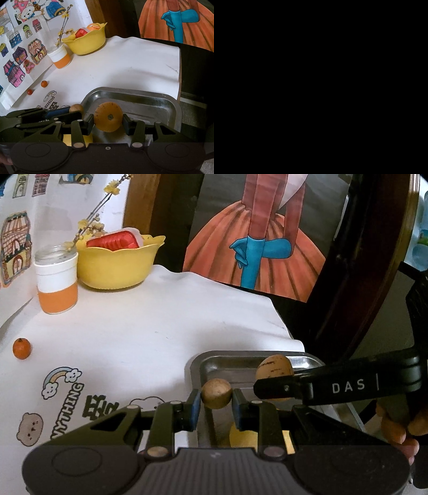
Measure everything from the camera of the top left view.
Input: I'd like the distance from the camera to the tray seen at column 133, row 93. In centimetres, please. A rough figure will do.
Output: 19
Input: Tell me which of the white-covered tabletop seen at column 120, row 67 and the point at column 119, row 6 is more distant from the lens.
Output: point at column 119, row 6
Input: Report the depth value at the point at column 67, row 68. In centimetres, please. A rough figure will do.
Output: 39
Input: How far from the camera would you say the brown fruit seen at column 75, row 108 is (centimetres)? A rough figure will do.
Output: 17
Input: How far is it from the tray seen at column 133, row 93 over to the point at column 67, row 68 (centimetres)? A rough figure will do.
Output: 32
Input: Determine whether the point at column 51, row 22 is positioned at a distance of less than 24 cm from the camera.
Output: no
